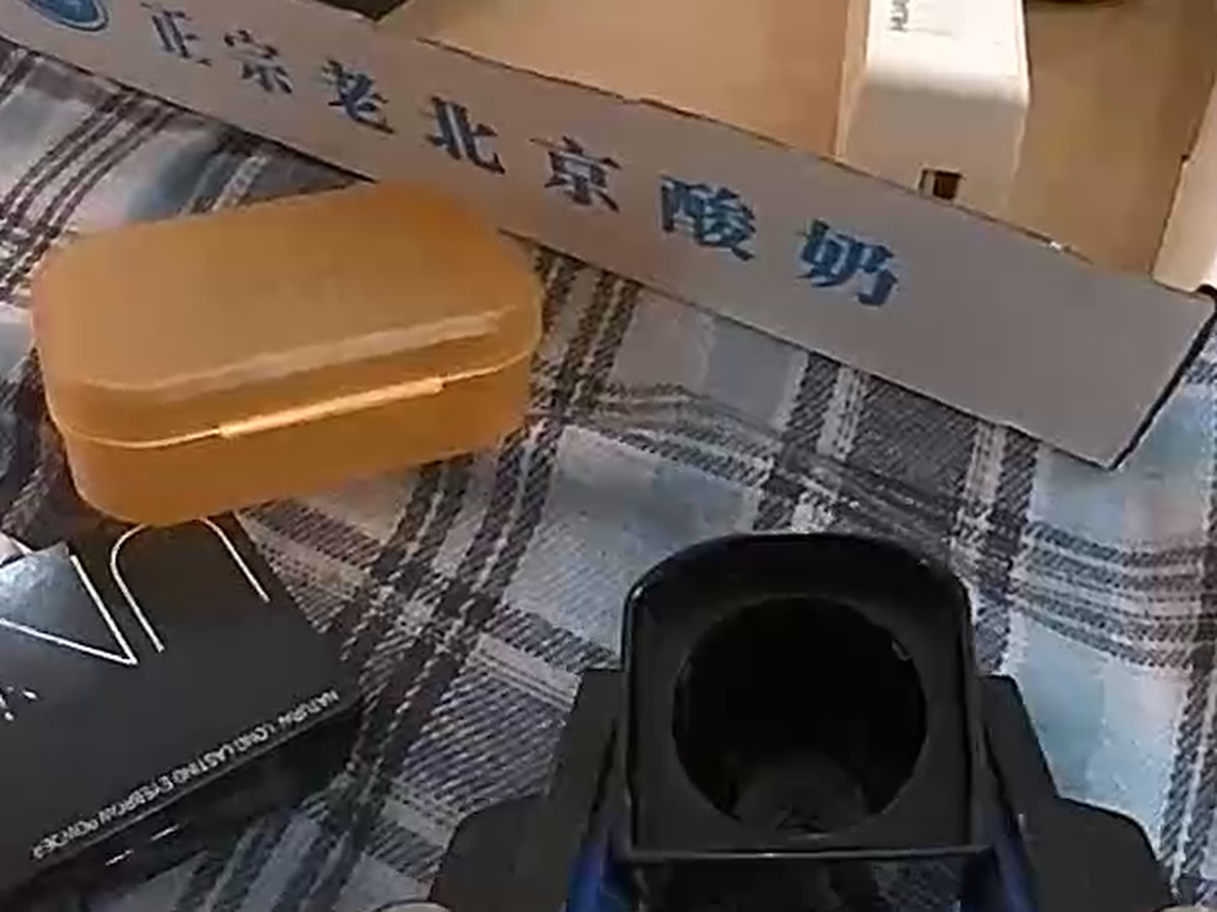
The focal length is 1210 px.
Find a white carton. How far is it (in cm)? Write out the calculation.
Location: (937, 20)
Endpoints: (848, 30), (1028, 49)
Apparent size = √((1028 - 848)² + (49 - 30)²) = 181 px
Physical size ≈ 2.2 cm
Distance = focal length × physical size / apparent size = 1210 × 2.2 / 181 = 14.7 cm
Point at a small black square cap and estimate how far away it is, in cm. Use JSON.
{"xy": [800, 726], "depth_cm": 11.8}
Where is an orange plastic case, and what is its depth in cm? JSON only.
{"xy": [283, 346], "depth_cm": 12.6}
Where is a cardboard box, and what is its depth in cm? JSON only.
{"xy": [594, 159], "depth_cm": 15.2}
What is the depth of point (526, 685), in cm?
13.9
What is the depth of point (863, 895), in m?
0.099
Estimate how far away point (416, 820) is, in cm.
12.8
